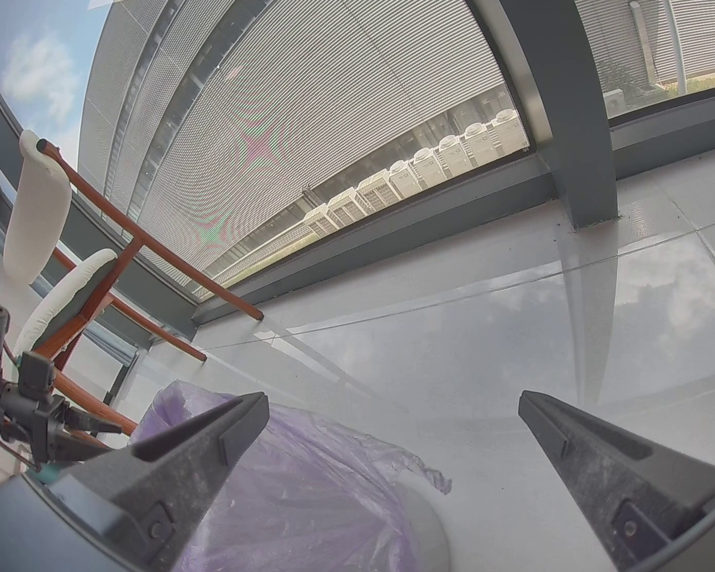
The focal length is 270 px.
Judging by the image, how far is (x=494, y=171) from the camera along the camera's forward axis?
1.220 ft

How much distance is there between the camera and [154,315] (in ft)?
3.409

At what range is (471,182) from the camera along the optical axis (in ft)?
1.290

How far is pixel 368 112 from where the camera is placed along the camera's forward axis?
387mm

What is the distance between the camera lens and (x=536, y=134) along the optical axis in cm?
28.3

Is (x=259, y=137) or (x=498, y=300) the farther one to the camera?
(x=259, y=137)

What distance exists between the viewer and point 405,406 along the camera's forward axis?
1.011 ft

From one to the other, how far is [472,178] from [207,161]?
0.578m

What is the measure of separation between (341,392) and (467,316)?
21.5cm

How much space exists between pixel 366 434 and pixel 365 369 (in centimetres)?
9.5

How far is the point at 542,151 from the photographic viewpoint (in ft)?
0.966

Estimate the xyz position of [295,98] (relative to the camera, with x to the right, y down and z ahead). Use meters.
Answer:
(-0.115, -0.318, 0.397)

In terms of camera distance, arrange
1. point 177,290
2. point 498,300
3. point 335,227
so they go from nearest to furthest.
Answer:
point 498,300, point 335,227, point 177,290

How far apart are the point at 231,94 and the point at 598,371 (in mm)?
678

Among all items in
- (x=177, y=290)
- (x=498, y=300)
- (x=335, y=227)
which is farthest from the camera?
(x=177, y=290)

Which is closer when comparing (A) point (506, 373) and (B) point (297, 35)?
(A) point (506, 373)

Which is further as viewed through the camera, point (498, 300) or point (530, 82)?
point (498, 300)

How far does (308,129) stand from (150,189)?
0.585 metres

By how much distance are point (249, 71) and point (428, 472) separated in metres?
0.635

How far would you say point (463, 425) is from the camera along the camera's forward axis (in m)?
0.249

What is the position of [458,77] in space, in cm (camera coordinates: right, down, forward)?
(13.9, -30.3, 30.4)

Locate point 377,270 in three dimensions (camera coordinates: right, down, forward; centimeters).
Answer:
(3.8, -2.9, 51.1)

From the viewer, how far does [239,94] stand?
40.8 cm
